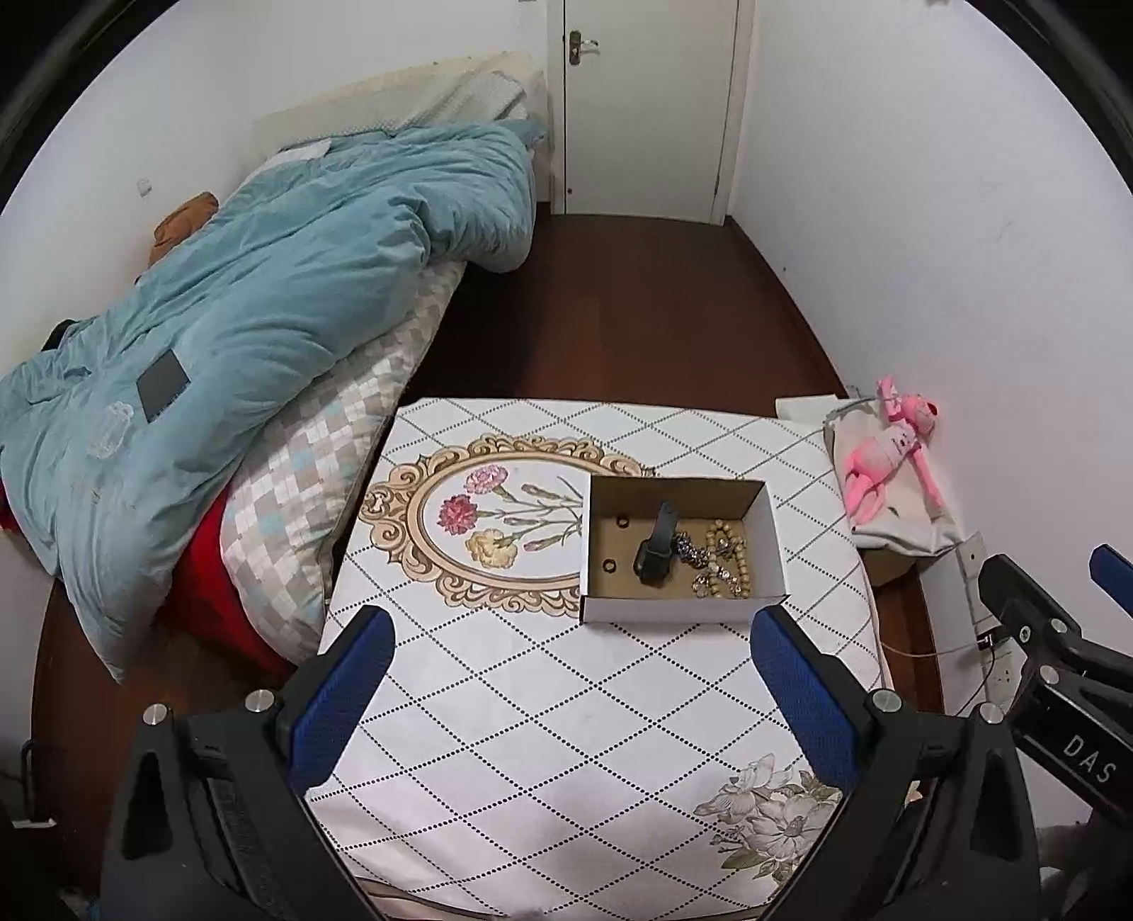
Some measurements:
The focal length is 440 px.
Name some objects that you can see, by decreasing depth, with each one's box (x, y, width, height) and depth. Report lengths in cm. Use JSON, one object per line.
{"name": "white pillow", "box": [238, 138, 95, 51], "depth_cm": 129.3}
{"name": "pink plush toy", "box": [843, 377, 100, 149], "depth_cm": 71.7}
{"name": "open cardboard box", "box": [580, 476, 210, 149], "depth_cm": 43.8}
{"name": "bed", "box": [159, 55, 386, 622], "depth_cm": 37.3}

